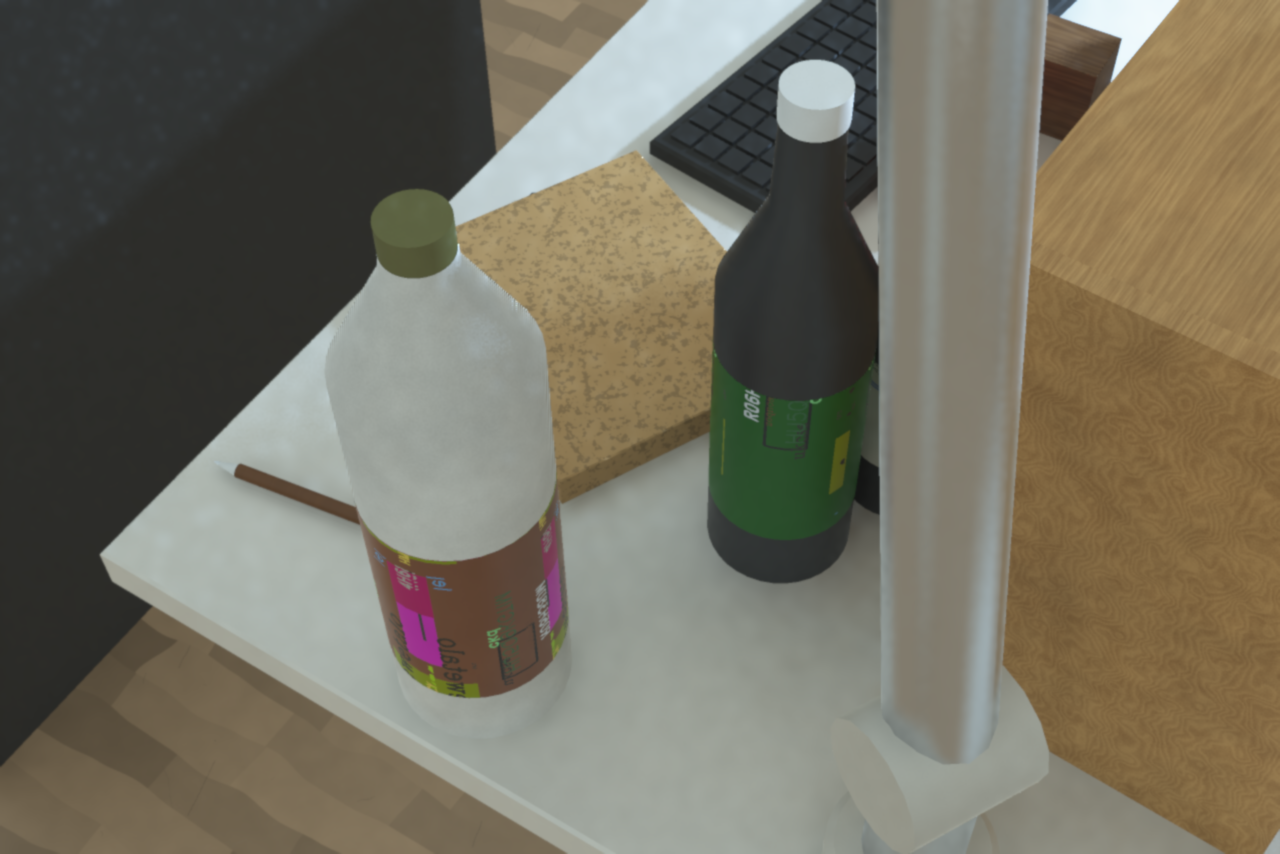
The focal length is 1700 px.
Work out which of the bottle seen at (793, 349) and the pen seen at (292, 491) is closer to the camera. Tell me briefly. The bottle.
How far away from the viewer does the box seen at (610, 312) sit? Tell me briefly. I'd estimate 974 mm.
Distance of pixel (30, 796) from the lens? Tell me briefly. 1508 mm, roughly.
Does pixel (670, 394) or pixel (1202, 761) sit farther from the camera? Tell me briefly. I'd go with pixel (670, 394).
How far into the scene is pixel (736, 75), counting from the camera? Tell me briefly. Roughly 1113 mm from the viewpoint.
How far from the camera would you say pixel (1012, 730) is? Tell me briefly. Looks like 661 mm.
